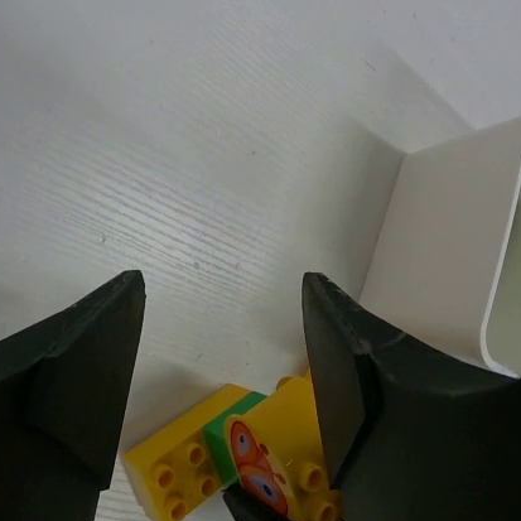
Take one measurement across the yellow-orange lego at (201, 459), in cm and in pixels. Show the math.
Actual span ≈ 3.4 cm
Opposite edges: (175, 420), (220, 486)
Span in pixels = √((220 − 175)² + (486 − 420)²) = 80 px
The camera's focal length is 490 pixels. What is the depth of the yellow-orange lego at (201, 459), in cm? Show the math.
Depth = focal length × actual span ÷ span in pixels = 490 × 3.4 ÷ 80 = 20.8 cm
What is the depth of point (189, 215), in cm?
24.3
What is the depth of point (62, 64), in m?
0.212
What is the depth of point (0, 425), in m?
0.062
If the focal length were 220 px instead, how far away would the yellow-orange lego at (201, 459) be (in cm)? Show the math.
Depth = focal length × actual span ÷ span in pixels = 220 × 3.4 ÷ 80 = 9.3 cm
